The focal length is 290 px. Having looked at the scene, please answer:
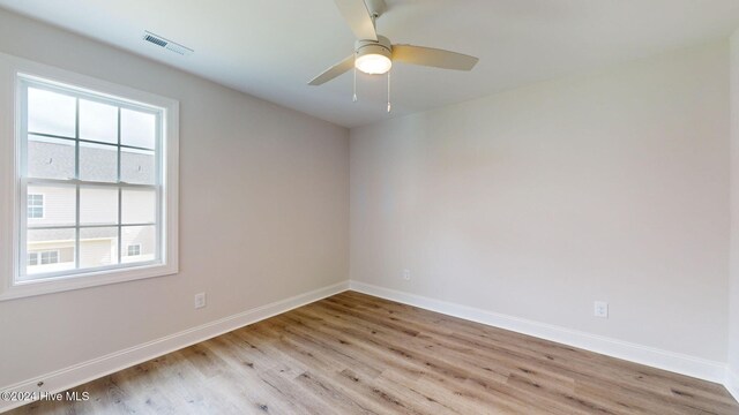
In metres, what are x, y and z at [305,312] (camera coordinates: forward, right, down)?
(3.40, -0.75, 1.24)

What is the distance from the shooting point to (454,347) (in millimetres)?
2596

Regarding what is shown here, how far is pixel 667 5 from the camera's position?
1702 mm

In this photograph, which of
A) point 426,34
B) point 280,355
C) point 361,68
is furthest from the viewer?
point 280,355

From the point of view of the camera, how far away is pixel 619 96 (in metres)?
2.41

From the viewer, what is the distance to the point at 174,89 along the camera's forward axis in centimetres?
254

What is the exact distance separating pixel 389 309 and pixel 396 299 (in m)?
0.33

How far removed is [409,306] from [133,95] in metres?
3.45

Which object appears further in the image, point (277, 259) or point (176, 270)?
point (277, 259)

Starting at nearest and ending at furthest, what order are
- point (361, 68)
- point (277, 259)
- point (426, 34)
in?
point (361, 68), point (426, 34), point (277, 259)

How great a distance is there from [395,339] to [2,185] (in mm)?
3017

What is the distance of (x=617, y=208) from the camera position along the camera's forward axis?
95.7 inches

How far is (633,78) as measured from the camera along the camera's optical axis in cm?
236

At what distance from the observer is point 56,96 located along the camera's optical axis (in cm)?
205

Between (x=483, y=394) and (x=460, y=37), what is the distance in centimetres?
247

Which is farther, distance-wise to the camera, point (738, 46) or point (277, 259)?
point (277, 259)

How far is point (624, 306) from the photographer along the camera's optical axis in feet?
7.88

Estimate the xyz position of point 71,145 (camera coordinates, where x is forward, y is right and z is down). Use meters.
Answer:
(2.10, -2.16, -0.45)

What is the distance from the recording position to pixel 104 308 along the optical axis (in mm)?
2170

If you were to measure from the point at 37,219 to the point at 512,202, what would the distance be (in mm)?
3828

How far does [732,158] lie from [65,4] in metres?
4.44

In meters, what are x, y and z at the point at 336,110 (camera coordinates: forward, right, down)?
(3.53, -0.40, -1.19)

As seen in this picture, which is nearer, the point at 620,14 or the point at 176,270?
the point at 620,14
